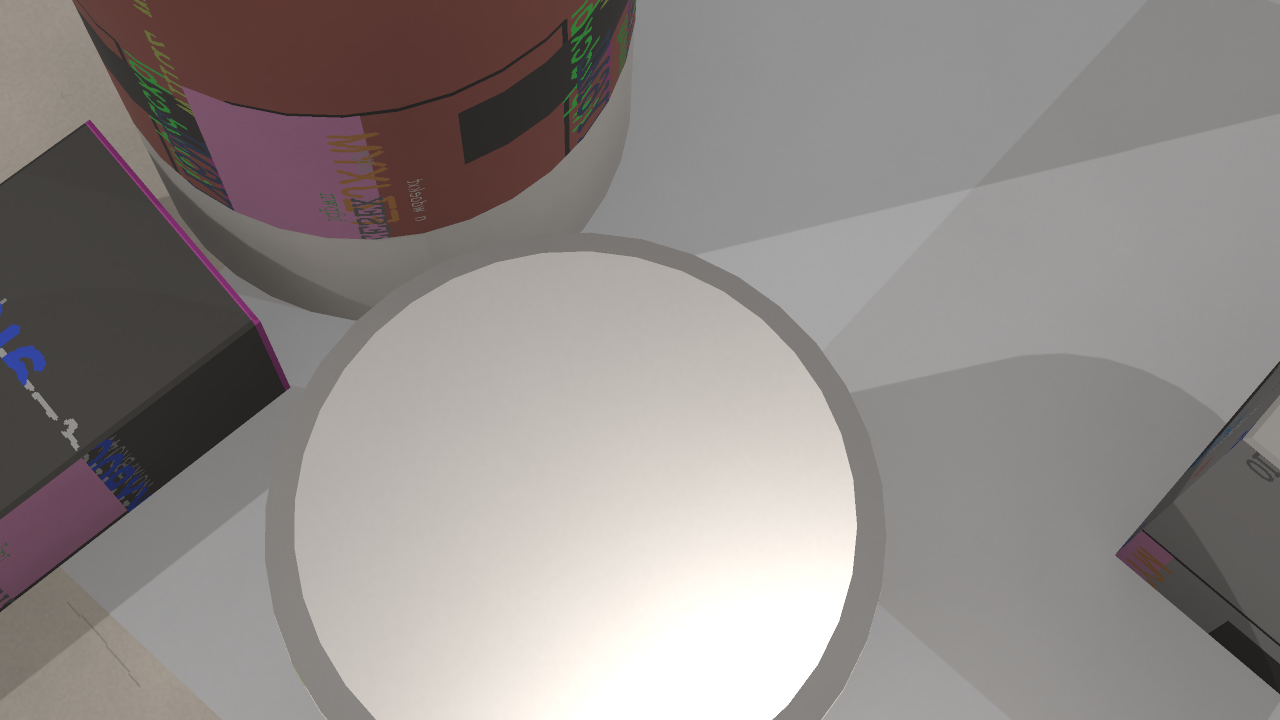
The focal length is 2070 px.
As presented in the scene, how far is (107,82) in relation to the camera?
1.244 ft

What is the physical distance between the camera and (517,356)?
0.817ft

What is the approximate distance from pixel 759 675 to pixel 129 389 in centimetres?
13.0

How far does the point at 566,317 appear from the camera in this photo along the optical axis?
251 millimetres

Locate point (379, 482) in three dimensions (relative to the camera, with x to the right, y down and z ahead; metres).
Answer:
(-0.031, 0.014, 0.244)

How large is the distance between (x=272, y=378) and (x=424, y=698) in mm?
126

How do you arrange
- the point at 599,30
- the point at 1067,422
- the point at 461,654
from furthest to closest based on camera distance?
1. the point at 1067,422
2. the point at 599,30
3. the point at 461,654

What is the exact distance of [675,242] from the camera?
372 mm

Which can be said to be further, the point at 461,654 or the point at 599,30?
the point at 599,30

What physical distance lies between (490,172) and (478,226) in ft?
0.063

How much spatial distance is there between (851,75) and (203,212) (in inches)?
4.79

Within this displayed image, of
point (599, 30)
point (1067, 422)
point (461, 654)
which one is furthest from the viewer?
point (1067, 422)

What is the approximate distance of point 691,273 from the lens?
0.831 feet

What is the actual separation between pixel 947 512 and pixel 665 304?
0.400 ft

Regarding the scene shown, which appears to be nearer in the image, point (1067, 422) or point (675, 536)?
point (675, 536)

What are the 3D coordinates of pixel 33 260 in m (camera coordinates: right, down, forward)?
(-0.096, -0.016, 0.329)

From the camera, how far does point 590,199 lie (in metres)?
0.364

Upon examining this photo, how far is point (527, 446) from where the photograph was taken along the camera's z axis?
0.246 metres

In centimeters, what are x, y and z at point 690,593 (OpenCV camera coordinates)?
(0.6, 2.7, 24.1)

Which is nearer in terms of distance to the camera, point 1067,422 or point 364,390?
point 364,390

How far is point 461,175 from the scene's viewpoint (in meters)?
0.312

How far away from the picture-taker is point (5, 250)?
32.9 cm

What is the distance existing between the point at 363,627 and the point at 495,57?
0.085 metres
